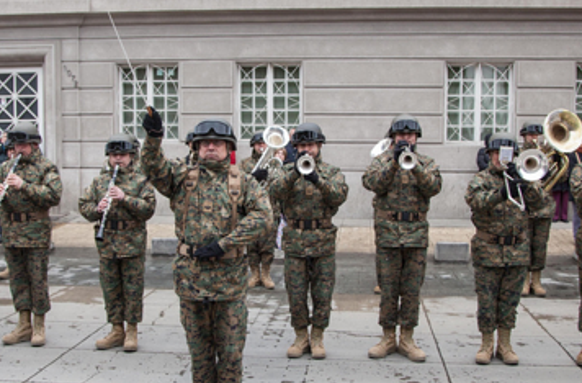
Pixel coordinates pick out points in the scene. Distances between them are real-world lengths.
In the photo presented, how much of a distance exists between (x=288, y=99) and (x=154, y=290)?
6.23 metres

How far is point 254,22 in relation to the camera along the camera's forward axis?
1313 cm

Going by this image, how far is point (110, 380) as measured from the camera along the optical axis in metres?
5.50

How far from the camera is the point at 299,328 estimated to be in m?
6.10

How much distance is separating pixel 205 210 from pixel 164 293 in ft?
13.5

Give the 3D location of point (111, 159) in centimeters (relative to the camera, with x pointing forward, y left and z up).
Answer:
(614, 176, 32)

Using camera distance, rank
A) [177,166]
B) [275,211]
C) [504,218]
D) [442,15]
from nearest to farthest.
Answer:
[177,166], [504,218], [275,211], [442,15]

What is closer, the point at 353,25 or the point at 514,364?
the point at 514,364

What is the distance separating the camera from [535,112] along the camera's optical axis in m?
12.8

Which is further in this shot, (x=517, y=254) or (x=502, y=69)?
(x=502, y=69)

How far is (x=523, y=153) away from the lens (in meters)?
5.51

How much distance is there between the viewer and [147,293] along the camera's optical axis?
831 cm

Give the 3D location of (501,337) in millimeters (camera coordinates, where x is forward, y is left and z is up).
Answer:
(5906, -1965, -1359)

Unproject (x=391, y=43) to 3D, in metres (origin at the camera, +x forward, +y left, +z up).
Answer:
(12.88, -2.12, 3.11)

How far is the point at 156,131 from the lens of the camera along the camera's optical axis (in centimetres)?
431

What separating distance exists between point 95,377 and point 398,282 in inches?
114

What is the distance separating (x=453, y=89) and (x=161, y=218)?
6.96 metres

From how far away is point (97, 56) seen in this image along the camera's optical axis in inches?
541

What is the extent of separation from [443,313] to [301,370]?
2.43m

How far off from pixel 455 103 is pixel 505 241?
312 inches

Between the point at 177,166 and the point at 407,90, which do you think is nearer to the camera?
the point at 177,166

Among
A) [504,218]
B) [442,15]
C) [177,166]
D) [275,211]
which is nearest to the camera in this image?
[177,166]

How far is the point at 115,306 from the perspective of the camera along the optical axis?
20.7 ft
